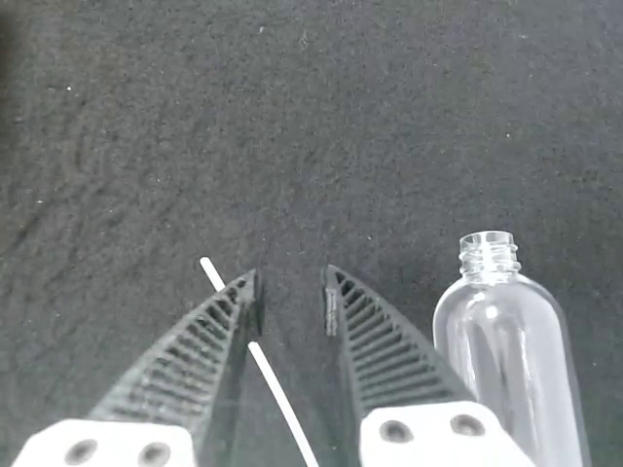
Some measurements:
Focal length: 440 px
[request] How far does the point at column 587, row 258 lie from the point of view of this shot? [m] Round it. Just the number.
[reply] 0.18
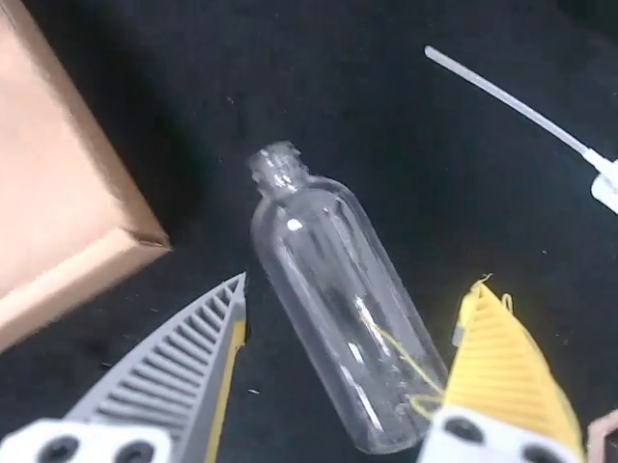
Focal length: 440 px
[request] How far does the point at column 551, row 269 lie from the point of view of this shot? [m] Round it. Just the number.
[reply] 0.19
